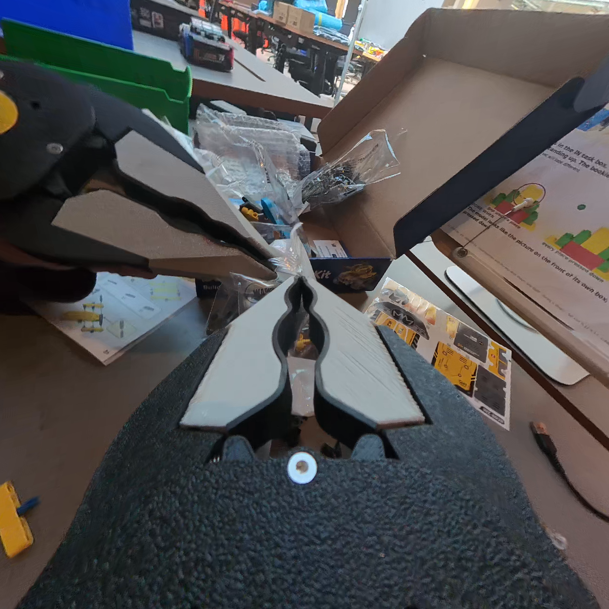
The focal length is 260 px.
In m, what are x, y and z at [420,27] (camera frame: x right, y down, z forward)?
(0.180, -0.428, 0.395)

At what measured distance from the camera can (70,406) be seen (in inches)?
7.43

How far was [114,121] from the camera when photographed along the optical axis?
0.423 feet

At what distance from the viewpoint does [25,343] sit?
0.684ft

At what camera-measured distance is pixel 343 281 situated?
1.042 feet

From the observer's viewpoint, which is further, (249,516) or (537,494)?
(537,494)

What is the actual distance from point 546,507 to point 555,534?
20 mm

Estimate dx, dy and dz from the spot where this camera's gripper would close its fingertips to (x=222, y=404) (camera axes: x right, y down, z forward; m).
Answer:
(-0.021, 0.041, -0.085)

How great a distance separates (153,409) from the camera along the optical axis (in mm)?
67

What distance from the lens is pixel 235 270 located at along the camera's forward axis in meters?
0.137

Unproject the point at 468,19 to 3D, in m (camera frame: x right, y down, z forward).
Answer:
(0.210, -0.365, 0.327)

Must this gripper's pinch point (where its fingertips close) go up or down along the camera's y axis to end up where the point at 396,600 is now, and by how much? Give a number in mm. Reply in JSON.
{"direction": "down", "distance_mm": 57}

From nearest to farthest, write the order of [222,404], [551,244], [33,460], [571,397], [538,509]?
[222,404] → [33,460] → [538,509] → [551,244] → [571,397]

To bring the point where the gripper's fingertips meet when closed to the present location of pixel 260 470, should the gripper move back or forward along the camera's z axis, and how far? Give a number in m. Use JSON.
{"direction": "back", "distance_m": 0.102}

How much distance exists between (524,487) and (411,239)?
0.261 metres

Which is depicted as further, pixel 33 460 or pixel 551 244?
pixel 551 244

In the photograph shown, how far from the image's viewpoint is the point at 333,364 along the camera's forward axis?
0.266 ft

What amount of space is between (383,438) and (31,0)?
2.970 ft

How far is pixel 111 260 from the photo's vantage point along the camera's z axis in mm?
114

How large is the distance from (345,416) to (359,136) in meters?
0.519

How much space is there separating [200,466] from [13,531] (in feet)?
0.602

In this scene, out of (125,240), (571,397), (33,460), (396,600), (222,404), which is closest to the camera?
(396,600)

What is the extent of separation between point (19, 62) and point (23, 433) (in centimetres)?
21.4

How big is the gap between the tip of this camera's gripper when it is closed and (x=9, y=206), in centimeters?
13.4

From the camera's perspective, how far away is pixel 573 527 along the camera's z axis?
216 mm

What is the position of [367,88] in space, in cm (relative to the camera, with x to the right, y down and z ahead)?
(10.8, -36.9, 43.7)

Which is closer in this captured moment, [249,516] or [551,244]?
[249,516]
